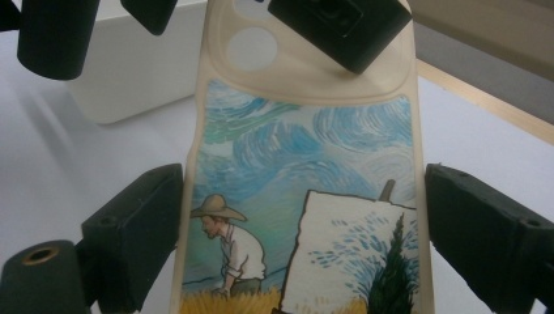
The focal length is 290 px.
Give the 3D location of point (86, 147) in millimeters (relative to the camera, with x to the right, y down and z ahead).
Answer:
(-161, -8, 240)

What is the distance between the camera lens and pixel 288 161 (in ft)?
0.26

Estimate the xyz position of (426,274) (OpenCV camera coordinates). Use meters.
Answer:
(0.040, 0.031, 0.076)

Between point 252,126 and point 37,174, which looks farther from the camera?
point 37,174

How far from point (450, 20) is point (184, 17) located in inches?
61.77

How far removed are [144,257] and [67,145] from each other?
0.751ft

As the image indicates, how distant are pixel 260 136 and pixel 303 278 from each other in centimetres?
4.0

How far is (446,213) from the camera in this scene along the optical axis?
0.259ft

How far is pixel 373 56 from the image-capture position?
0.257 ft

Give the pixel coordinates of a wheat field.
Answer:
(229, 302)

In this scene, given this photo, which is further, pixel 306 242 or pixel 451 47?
pixel 451 47

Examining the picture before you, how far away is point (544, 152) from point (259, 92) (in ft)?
1.22

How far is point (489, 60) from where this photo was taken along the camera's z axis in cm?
196.8

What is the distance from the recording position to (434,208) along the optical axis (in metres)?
0.08

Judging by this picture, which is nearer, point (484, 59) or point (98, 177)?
point (98, 177)

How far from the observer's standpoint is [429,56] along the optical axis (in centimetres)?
198.1

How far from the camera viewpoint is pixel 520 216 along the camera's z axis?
0.202 feet

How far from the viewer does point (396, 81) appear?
0.09 metres
